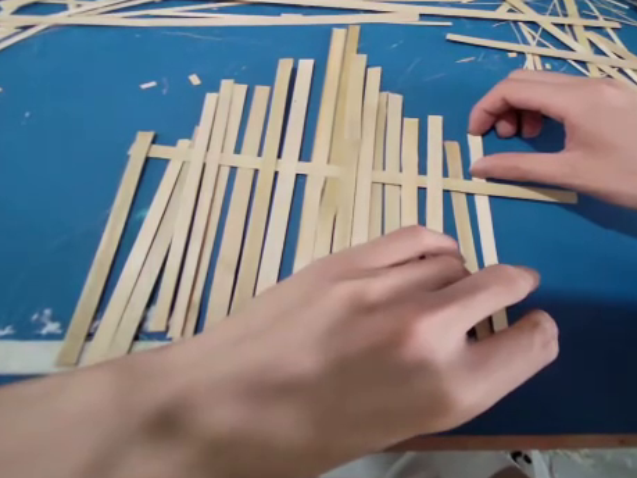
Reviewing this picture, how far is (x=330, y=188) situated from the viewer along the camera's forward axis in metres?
0.251

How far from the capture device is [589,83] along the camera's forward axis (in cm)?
18.3

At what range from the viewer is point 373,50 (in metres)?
0.269

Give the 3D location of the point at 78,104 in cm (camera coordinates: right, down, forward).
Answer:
(-14.5, -10.8, 27.1)

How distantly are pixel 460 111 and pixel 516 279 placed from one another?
5.82 inches

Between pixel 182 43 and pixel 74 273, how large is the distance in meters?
0.193

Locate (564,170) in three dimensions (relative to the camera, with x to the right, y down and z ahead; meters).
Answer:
(0.124, -0.043, 0.204)

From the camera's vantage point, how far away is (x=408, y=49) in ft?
0.877

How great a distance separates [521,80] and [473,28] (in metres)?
0.104

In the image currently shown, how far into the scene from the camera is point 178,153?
261 mm

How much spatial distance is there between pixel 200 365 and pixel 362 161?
0.484ft

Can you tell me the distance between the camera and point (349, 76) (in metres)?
0.260

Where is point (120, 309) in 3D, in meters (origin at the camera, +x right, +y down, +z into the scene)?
(-0.092, 0.039, 0.249)

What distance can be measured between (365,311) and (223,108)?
7.39 inches

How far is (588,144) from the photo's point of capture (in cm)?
19.1

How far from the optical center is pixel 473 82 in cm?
25.8

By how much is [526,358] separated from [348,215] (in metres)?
0.124

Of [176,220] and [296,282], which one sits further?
[176,220]

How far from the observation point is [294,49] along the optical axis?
27.2 cm
